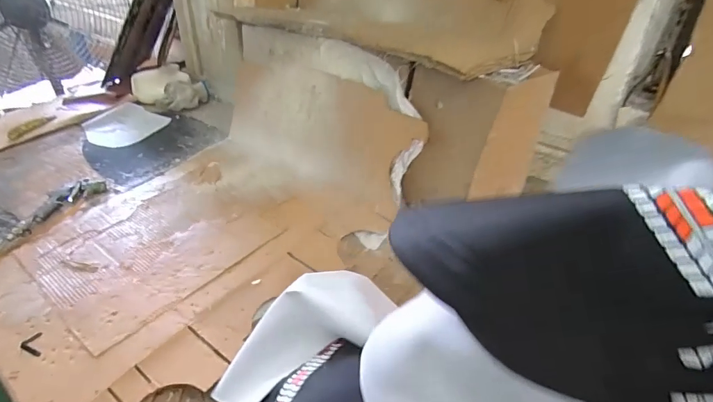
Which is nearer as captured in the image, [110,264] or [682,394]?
[682,394]

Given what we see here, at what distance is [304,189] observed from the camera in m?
1.04

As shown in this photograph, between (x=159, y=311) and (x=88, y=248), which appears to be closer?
(x=159, y=311)

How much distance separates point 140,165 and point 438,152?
0.81 metres

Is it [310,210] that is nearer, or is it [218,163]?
[310,210]

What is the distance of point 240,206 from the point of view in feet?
3.35

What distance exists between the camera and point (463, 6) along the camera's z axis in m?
1.04

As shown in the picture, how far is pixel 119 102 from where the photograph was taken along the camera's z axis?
140.8cm

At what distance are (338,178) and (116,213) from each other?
0.54 meters

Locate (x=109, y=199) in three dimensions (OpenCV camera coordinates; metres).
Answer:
(-0.615, -0.004, 1.040)

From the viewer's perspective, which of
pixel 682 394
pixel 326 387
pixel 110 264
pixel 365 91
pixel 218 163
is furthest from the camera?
pixel 218 163

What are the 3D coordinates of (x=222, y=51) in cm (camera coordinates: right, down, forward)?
(-44.1, -49.4, 137.9)

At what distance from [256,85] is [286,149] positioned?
206 mm

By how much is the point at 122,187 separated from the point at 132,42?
2.210ft

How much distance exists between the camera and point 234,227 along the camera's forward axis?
954 millimetres

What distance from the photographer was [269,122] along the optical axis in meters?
1.15

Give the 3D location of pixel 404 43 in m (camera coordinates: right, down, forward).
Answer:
(0.099, -0.329, 0.873)

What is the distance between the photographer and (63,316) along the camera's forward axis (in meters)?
0.75

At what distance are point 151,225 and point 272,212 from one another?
27.2 cm

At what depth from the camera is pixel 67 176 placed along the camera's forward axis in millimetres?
1095

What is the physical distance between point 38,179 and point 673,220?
1.33 metres

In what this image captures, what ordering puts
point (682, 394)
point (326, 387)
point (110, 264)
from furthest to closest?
point (110, 264) > point (326, 387) > point (682, 394)

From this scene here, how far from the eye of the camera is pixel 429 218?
35.5cm
